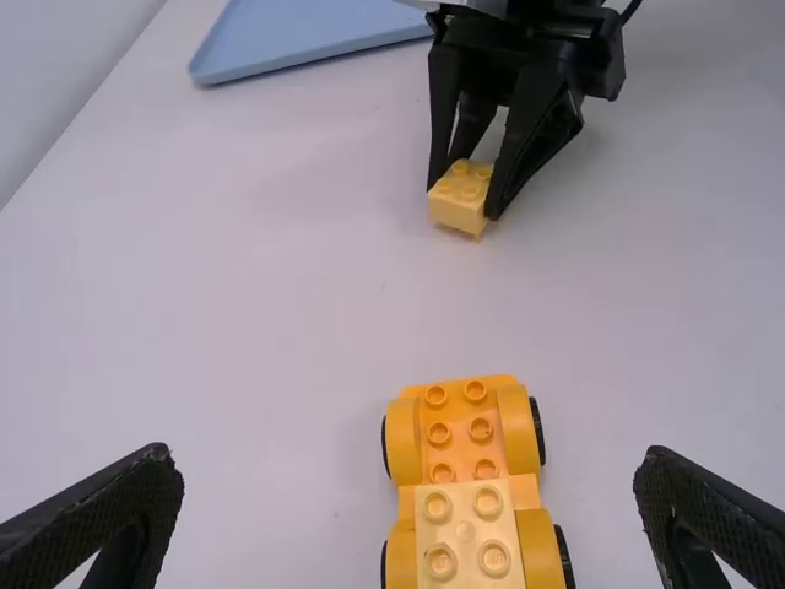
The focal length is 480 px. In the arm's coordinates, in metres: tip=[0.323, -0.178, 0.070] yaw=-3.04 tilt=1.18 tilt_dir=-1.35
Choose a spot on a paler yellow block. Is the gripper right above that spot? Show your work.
Paler yellow block: pixel (466, 531)
Spot straight below the gripper: (469, 551)
Offset right in the image: about 0.000 m
Offset up in the image: about 0.006 m
Image right, in the arm's axes = (cos(yaw), sin(yaw)) = (cos(-3.04), sin(-3.04)) = (-0.995, -0.101)
Image up, in the arm's axes = (-sin(yaw), cos(yaw)) = (0.101, -0.995)
Move = offset right * image right + offset up * image up = 0.000 * (-0.995, -0.101) + 0.006 * (0.101, -0.995) = (0.001, -0.006) m
New position = tip + move = (0.323, -0.178) + (0.001, -0.006) = (0.324, -0.184) m
Distance to move = sqrt(0.001^2 + (-0.006)^2) = 0.006 m
Lined up (within 0.02 m)? 0.006 < 0.02, so yes
